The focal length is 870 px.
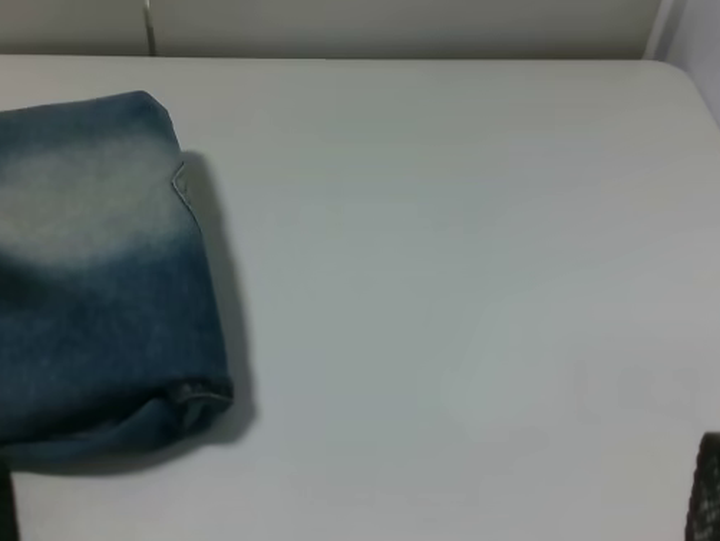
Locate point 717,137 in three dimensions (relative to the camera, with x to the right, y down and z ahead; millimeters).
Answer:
(255, -95, 640)

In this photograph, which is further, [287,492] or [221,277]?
[221,277]

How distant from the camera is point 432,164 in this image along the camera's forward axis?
600 mm

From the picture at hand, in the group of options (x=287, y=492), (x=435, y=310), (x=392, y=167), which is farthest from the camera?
(x=392, y=167)

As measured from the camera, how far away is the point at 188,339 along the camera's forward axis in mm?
431

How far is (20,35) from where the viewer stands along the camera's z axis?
2.197ft

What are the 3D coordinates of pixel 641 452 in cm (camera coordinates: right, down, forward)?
(14.2, 9.2, 44.7)

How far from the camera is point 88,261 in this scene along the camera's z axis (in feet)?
1.520

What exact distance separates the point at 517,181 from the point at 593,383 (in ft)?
0.554

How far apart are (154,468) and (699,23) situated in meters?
0.531

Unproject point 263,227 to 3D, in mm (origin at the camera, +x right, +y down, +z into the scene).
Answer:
(-61, -27, 544)

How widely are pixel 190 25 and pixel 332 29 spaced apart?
0.111 meters

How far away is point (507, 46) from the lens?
0.725 metres

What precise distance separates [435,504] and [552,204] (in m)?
0.240

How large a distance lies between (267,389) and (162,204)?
122mm

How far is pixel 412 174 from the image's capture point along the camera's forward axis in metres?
0.590

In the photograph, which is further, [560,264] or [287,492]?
[560,264]

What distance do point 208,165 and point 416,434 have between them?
0.244 metres

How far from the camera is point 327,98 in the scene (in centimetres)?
64.6

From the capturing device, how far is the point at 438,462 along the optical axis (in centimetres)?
43.5

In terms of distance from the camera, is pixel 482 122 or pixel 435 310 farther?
pixel 482 122

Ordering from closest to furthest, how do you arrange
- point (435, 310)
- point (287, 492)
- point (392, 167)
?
1. point (287, 492)
2. point (435, 310)
3. point (392, 167)

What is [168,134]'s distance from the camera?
0.541m
